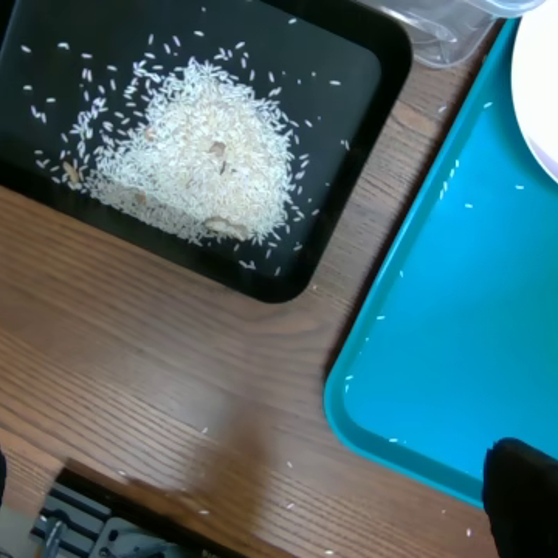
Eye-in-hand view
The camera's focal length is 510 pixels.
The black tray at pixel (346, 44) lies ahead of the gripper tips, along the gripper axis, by 29.0 centimetres.
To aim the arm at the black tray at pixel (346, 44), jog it 6.5 centimetres right and 6.7 centimetres up.
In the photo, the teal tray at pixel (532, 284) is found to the right of the gripper.
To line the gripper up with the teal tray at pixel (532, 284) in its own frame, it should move 19.8 centimetres right and 8.3 centimetres down.
